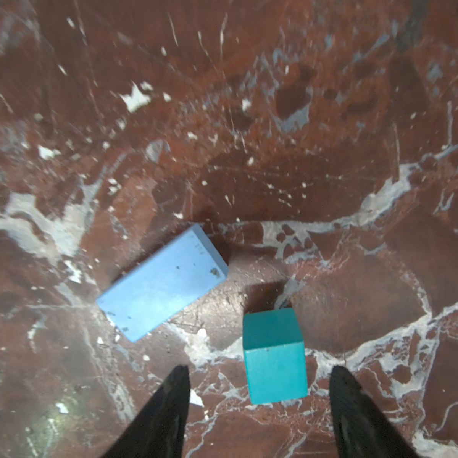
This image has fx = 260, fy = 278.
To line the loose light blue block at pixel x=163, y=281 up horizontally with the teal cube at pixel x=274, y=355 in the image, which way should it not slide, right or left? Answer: left
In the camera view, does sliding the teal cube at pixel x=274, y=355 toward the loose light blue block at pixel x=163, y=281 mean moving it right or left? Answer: left
